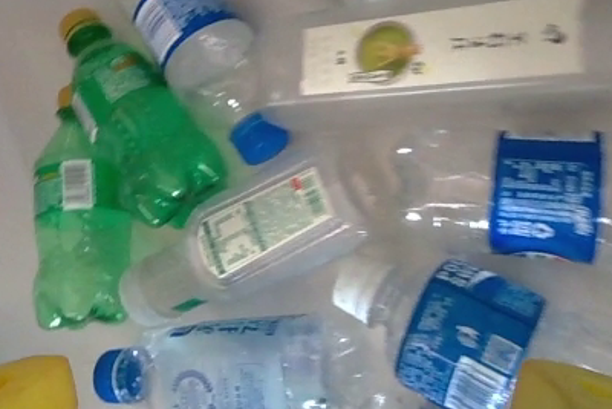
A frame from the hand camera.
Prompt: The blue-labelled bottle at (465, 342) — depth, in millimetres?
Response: Around 241mm.

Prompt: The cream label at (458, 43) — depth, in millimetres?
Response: Around 257mm.

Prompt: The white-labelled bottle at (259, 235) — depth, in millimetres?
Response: Around 295mm.

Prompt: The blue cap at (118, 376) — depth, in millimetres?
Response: Around 350mm.

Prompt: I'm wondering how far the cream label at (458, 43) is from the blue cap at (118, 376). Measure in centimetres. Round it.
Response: Around 26cm.

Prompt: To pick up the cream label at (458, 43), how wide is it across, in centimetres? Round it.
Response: Around 3cm.

